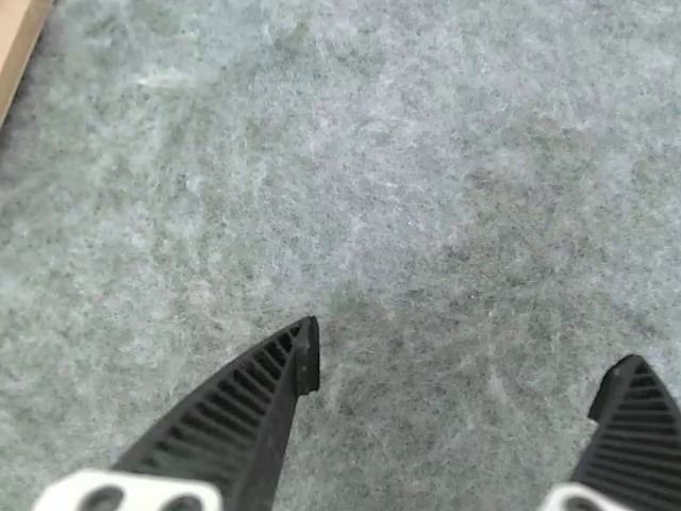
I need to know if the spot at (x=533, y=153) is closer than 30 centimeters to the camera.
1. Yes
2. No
1.
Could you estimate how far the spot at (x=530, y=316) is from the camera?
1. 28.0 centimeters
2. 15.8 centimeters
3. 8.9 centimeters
2.
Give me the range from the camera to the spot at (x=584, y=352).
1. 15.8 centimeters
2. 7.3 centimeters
1.
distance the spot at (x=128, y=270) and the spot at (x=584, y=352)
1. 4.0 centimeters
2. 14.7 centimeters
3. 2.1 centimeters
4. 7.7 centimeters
2.
